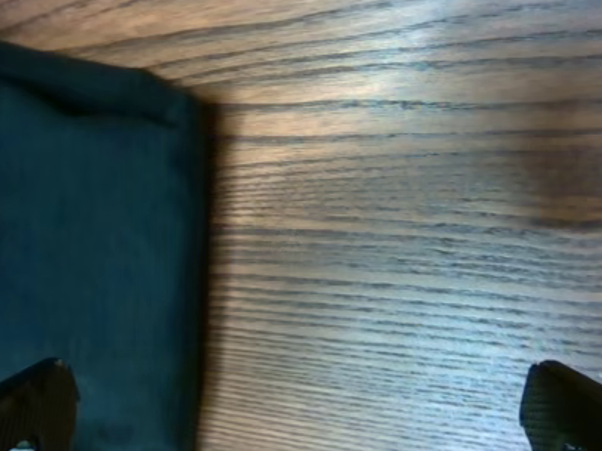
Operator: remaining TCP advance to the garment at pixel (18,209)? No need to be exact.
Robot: 9 centimetres
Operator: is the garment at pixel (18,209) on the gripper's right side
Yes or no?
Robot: No
